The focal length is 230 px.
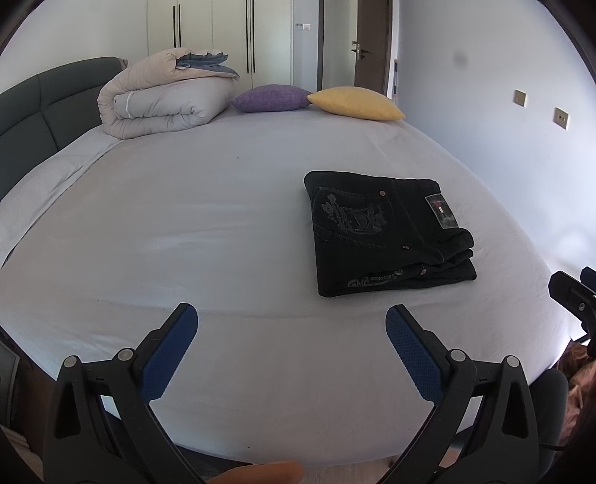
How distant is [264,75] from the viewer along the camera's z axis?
2009 millimetres

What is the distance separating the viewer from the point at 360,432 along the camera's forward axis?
0.133 m

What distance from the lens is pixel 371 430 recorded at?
134 millimetres

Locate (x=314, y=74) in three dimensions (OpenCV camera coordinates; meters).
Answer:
(0.282, -2.173, 2.418)

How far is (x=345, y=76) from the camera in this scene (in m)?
2.476

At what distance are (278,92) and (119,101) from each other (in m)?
0.714

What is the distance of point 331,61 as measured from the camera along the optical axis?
7.680ft

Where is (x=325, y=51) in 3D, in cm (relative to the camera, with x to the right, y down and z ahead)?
(42.5, -247.4, 223.5)

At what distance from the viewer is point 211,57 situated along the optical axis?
826 millimetres

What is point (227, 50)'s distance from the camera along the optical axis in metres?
1.719

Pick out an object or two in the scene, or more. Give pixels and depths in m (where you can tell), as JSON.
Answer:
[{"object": "dark headboard", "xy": [40, 111]}, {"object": "rolled duvet", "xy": [164, 101], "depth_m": 0.668}, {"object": "yellow pillow", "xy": [358, 104], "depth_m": 0.773}, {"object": "purple pillow", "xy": [272, 98], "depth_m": 0.842}]

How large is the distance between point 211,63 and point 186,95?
358 millimetres

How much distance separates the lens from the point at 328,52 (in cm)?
224.7
